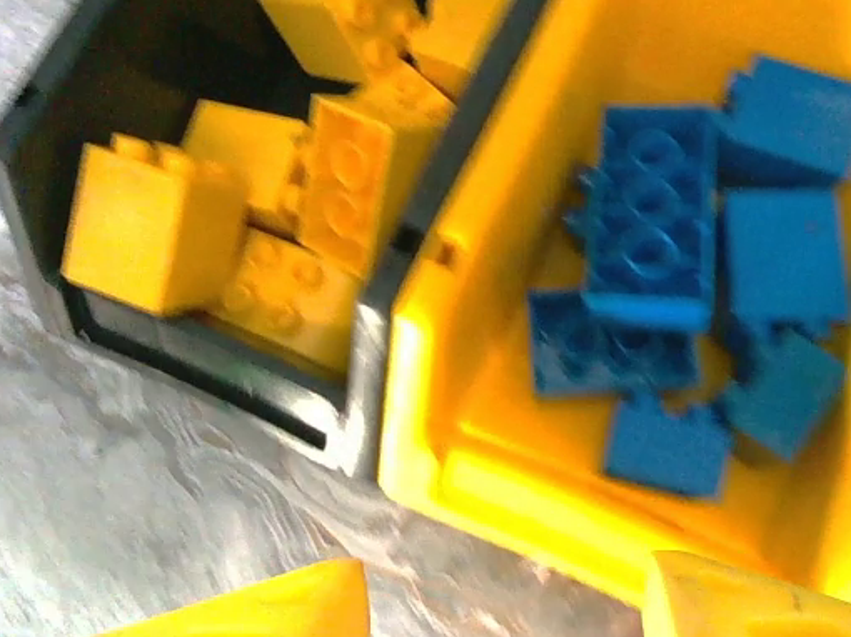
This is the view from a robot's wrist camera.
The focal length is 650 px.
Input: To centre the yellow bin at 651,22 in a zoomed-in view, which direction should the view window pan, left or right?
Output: right
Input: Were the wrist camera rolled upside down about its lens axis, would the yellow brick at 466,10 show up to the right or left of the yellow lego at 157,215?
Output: left
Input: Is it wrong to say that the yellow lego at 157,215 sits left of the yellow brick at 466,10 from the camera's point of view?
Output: no
